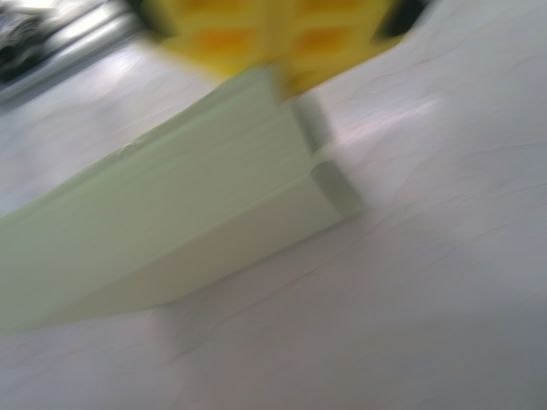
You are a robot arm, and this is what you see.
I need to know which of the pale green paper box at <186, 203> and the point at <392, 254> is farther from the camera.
The point at <392, 254>

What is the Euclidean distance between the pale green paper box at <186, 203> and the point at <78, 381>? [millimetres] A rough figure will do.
220 millimeters

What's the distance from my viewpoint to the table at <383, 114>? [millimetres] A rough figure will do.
207 millimeters

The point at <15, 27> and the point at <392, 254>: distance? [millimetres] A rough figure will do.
472 millimeters

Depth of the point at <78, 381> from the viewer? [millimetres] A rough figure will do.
235 millimeters

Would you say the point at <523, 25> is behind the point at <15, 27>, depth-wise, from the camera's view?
No

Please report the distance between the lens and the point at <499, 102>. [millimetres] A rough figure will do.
185 millimeters

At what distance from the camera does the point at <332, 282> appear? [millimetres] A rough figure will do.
192 millimeters

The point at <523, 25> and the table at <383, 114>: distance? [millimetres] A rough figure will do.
91 millimeters

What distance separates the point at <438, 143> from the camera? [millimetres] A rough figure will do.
191 millimeters

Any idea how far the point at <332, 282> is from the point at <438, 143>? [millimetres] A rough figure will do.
99 millimeters

